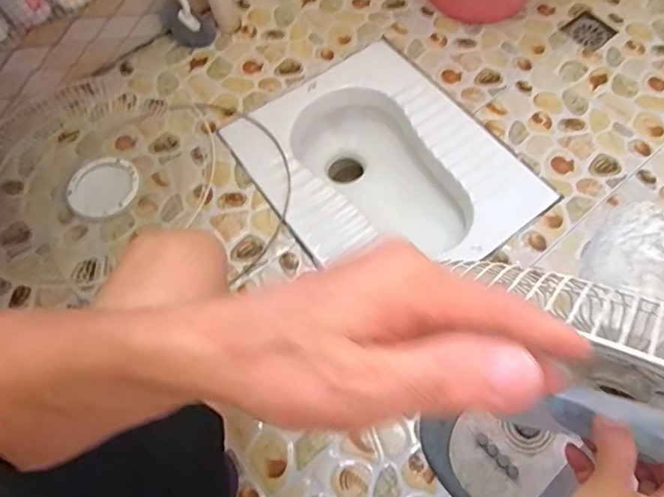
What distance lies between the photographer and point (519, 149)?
956 mm

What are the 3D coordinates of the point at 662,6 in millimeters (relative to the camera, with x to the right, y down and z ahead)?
(740, -544, 1066)

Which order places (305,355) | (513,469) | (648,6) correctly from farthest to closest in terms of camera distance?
(648,6) > (513,469) > (305,355)

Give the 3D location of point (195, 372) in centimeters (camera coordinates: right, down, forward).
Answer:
(-4.9, 4.5, 20.5)

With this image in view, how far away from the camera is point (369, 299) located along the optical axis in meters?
0.19

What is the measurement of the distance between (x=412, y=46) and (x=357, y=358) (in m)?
1.04

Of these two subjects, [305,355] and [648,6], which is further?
[648,6]

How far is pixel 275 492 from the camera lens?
76.3 centimetres

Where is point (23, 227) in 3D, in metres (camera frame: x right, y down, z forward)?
(-0.544, -0.042, 1.002)

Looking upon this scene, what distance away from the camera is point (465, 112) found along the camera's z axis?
1.01 m

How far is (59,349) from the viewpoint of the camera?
0.24 meters

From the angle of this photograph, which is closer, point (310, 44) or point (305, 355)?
point (305, 355)

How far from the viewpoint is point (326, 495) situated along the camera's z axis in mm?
753

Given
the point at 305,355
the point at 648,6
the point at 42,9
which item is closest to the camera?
the point at 305,355

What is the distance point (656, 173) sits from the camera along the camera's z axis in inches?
35.21

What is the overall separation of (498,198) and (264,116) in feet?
1.61

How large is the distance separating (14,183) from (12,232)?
0.365 feet

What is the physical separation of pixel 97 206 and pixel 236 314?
2.901 ft

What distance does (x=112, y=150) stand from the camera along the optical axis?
3.497 feet

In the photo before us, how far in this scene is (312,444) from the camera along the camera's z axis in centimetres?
78.2

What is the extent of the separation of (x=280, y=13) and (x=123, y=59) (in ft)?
1.14

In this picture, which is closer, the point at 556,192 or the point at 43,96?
the point at 556,192

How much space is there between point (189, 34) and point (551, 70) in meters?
0.77
